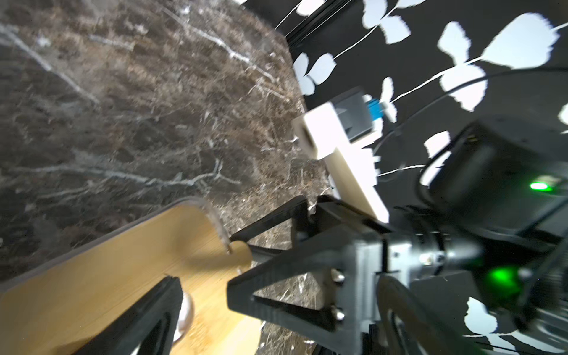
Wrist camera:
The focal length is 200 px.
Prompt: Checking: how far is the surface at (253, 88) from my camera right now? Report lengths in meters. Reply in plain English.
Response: Relative to the camera, the surface at (253, 88) sits at a depth of 0.437 m.

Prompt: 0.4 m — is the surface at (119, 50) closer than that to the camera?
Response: yes

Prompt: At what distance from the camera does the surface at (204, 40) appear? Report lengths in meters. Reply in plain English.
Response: The range from the camera to the surface at (204, 40) is 0.358 m.

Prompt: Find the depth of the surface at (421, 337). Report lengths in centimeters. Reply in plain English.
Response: The camera sees the surface at (421, 337) at a depth of 6.9 cm.

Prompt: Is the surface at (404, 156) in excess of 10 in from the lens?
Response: yes

